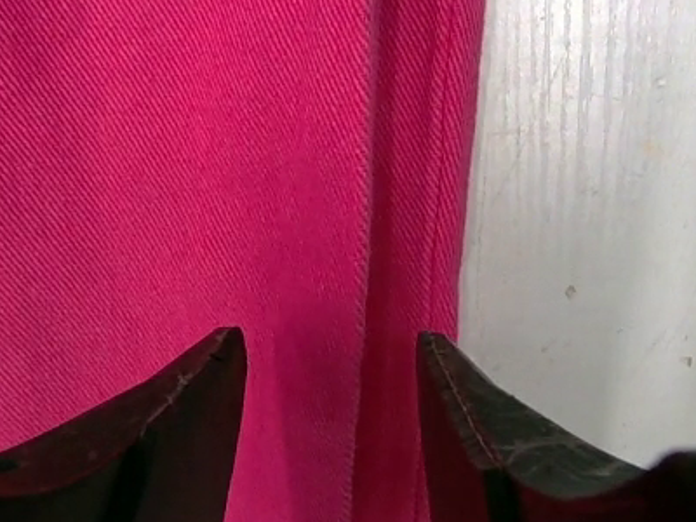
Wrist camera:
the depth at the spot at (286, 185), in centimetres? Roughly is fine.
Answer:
approx. 16 centimeters
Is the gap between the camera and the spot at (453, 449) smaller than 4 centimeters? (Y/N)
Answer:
N
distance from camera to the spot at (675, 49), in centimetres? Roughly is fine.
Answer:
approx. 16 centimeters
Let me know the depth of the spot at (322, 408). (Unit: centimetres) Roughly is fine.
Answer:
approx. 17 centimeters
